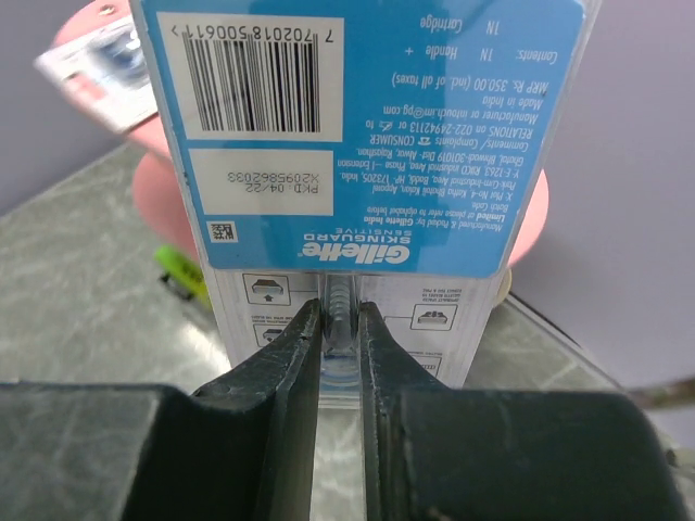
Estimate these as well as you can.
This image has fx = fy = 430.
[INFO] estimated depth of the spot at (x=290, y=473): 75 millimetres
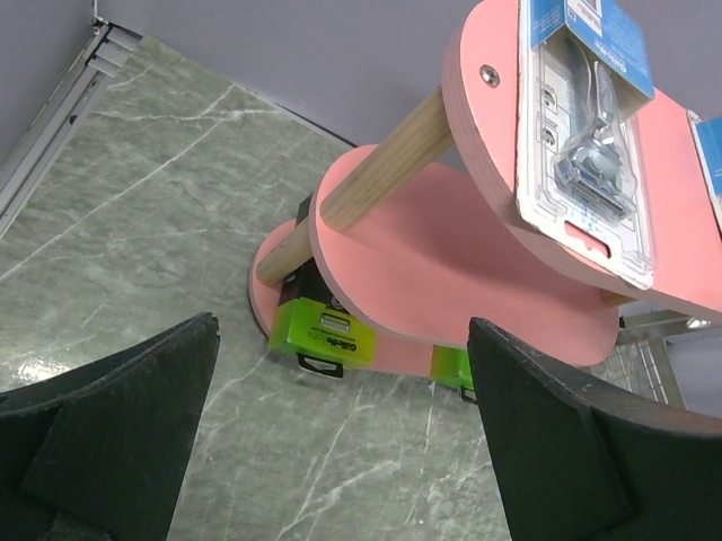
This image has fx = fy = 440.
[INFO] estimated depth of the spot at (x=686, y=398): 899 millimetres
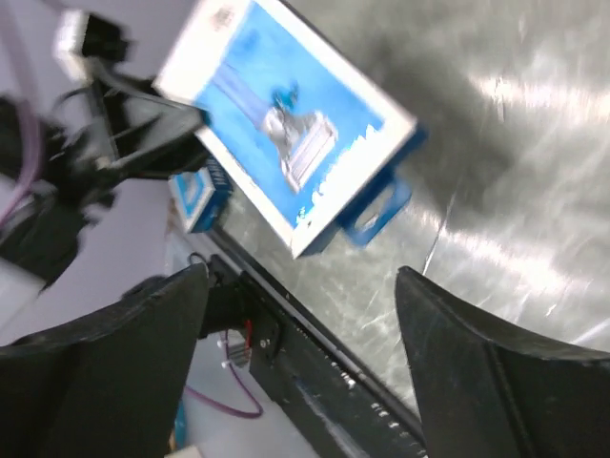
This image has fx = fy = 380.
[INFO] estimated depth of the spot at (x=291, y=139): 234 millimetres
